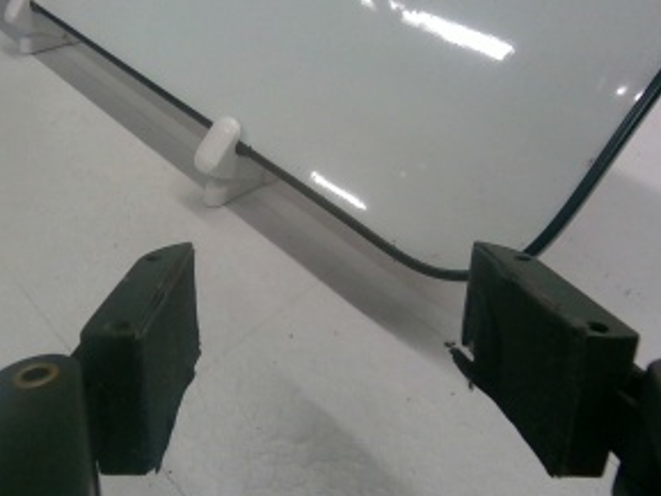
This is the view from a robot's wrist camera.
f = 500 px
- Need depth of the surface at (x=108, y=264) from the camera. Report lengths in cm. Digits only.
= 17.3
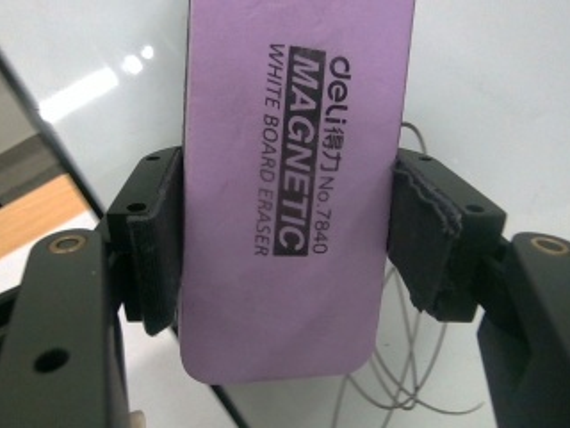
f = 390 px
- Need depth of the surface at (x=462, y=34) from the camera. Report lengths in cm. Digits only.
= 13.1
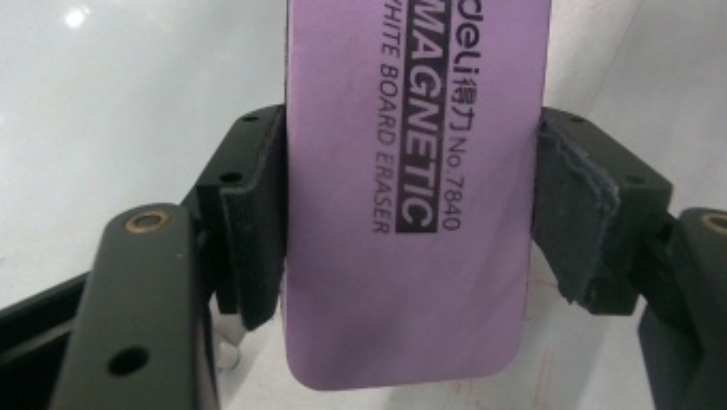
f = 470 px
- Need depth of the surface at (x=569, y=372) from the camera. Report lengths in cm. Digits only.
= 14.2
